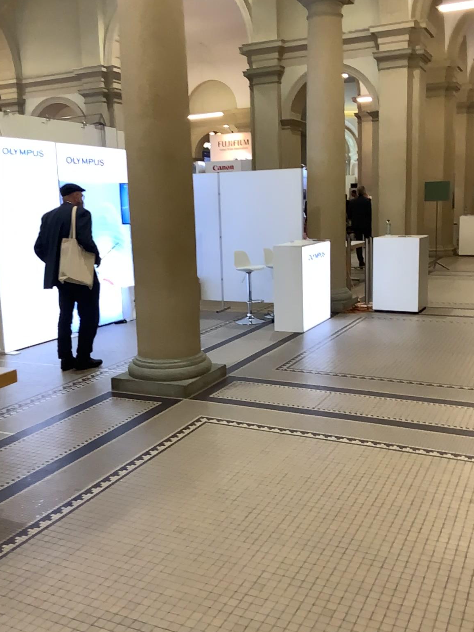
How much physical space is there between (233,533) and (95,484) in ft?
3.16

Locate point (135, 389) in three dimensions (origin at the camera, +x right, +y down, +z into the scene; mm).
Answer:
(-771, 562, 4996)

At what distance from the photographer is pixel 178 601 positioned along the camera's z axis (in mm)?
2554

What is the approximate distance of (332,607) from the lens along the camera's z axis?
8.14 ft

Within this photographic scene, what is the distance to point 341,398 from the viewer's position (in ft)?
15.7

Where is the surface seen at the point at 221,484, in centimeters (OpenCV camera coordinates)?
(-8, 92, 357)

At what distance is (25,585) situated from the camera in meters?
2.70

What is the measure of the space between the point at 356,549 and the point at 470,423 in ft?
5.70

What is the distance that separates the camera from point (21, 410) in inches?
193

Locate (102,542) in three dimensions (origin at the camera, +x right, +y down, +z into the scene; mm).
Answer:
(-615, 1035, 3005)

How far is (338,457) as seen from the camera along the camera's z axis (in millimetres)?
3893

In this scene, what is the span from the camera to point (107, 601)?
8.44 ft

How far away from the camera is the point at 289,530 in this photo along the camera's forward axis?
306 centimetres

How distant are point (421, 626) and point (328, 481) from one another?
4.07 feet

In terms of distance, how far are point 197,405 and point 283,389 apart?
0.67 m

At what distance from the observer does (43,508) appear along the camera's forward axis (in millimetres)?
3359
